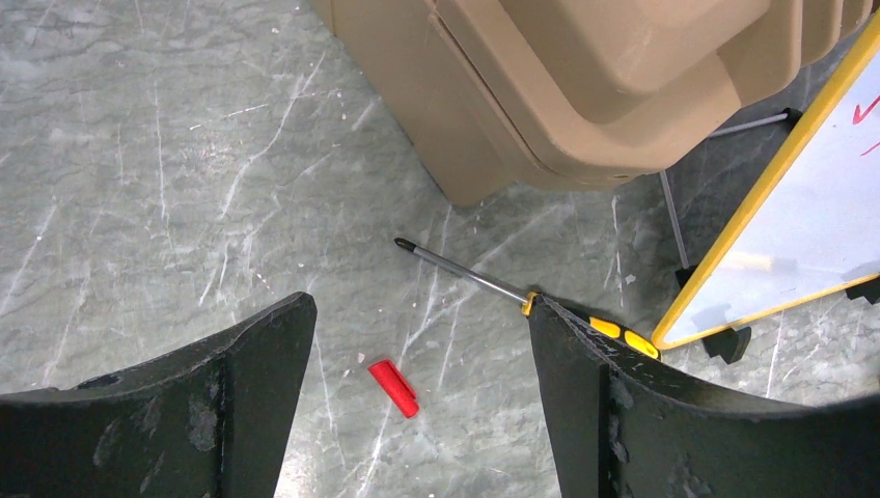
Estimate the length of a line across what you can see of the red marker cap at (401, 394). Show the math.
Physical span: about 4.0 cm
Endpoints: (378, 363), (415, 412)
Span in pixels = sqrt((415 - 378)^2 + (412 - 363)^2) = 61 px
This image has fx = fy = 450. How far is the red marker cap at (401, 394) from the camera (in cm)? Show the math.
Depth = focal length * physical span / span in pixels = 450 * 4.0 / 61 = 29.5 cm
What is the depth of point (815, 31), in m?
0.13
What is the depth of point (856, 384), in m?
0.37
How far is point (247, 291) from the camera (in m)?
0.28
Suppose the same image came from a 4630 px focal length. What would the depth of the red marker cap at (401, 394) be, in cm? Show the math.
Depth = focal length * physical span / span in pixels = 4630 * 4.0 / 61 = 303.6 cm
